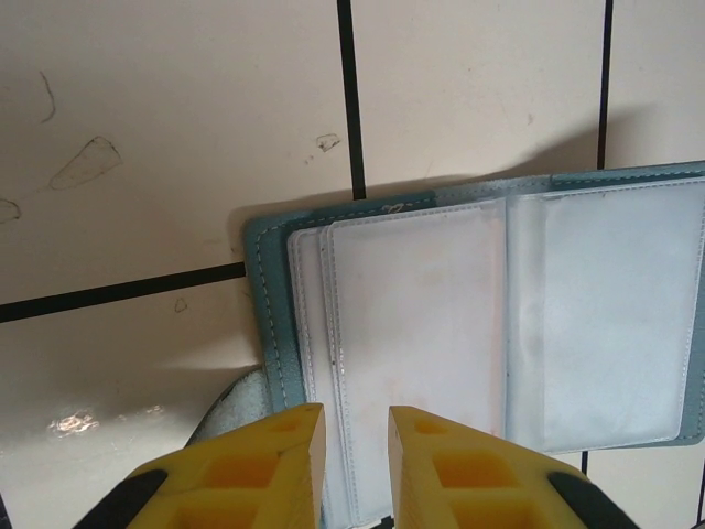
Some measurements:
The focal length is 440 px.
- Of pixel <519, 260> and pixel <282, 347>, which sits deeper in the scene?
- Pixel <519, 260>.
- Is the gap between the camera and pixel <379, 283> smaller than 68 millimeters?
- No.
- At what distance from the camera does pixel <530, 28> appear? Roughly is fine.
- ~136 millimeters.
- Report the depth value at pixel <433, 128>. Roughly is fine.
- ~129 millimeters.
- How far do you reckon pixel <433, 128> is from pixel <530, 28>? Roughly is fine.
- ~48 millimeters.
- Depth reading at pixel <187, 347>? Roughly is fine.
- ~111 millimeters.
